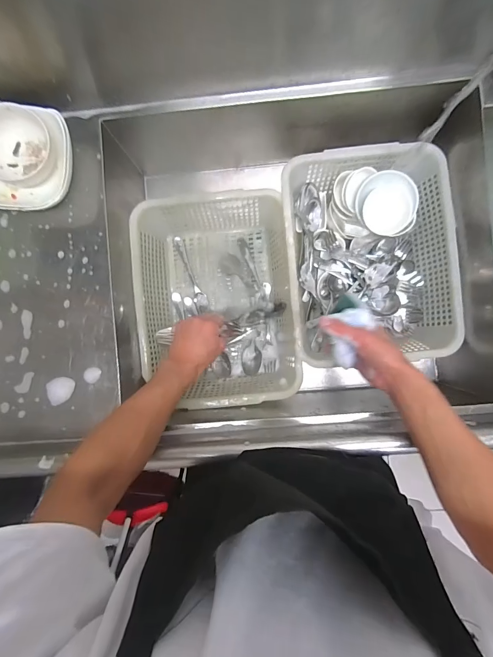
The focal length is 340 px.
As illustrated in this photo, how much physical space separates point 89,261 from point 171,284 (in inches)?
8.67

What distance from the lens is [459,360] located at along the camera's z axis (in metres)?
0.65

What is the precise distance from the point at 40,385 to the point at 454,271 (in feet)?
2.45

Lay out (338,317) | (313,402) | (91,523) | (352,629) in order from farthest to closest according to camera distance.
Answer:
(313,402) → (338,317) → (91,523) → (352,629)

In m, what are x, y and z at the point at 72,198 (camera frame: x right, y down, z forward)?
(-0.283, -0.212, 0.545)

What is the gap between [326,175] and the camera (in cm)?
69.4

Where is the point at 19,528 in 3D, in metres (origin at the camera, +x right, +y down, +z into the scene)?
(-0.179, 0.158, 0.265)

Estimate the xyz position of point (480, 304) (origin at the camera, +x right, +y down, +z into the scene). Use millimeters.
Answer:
(411, -42, 589)

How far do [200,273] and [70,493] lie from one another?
494mm

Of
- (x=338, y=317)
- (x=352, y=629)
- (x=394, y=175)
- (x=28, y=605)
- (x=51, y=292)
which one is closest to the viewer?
(x=352, y=629)

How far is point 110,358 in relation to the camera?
0.54 m

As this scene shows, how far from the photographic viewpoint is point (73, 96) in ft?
1.72

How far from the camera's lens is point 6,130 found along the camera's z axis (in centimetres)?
50.9

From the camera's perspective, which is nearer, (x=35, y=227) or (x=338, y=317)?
(x=338, y=317)

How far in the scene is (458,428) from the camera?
39.0 cm

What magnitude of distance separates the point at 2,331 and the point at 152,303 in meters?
0.25

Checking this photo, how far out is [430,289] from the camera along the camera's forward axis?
664mm

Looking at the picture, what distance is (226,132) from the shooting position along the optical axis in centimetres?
69.6

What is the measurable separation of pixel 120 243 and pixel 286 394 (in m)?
0.40

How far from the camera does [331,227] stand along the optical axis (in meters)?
0.69

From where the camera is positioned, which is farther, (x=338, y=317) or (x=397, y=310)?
(x=397, y=310)

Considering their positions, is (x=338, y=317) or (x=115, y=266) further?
(x=115, y=266)

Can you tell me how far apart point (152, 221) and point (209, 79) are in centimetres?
40.3
